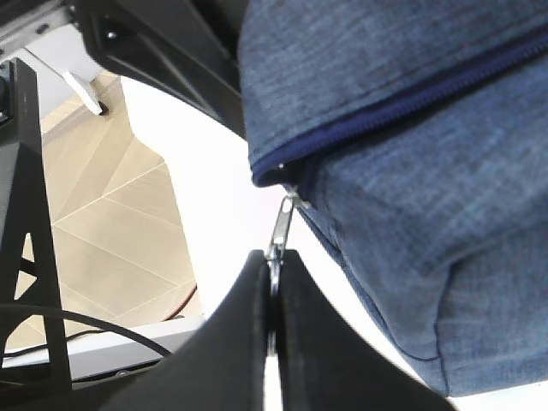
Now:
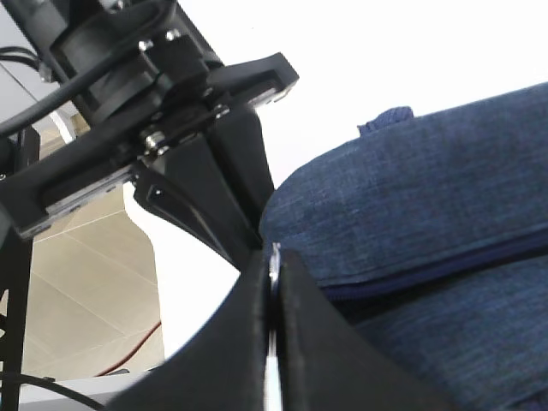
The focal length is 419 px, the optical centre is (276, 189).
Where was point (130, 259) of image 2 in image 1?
[170, 214]
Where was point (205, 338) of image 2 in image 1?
on the gripper
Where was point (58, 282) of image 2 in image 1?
[107, 245]
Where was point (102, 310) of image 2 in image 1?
[151, 265]
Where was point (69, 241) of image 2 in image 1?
[110, 204]
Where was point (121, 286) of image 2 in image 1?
[165, 240]
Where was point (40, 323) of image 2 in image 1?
[97, 284]
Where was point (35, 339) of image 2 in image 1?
[95, 299]
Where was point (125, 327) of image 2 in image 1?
[176, 278]
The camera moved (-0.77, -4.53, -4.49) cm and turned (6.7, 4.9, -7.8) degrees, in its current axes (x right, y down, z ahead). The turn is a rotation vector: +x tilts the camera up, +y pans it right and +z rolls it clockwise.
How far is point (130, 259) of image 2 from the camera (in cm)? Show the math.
Match in image 1: (170, 214)
Lens distortion: small
With the camera's turn undone = (170, 214) rotated by (-6.7, -4.9, 7.8) degrees = (124, 247)
Parallax in y = 247 - 259 = -12 px
Pixels from centre = 247 - 189 = 58 px
Depth = (focal length * move down - pixels from centre * move ahead) / parallax = (419 * (-4.53) - 58 * (-4.49)) / (-12) = (-1898.07 - (-260.42)) / (-12) = -1637.65 / (-12) = 136.5 cm
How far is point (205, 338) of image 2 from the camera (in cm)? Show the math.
Match in image 1: it moves with the camera, so can't triangulate
Depth by eye ~ 7.6 cm
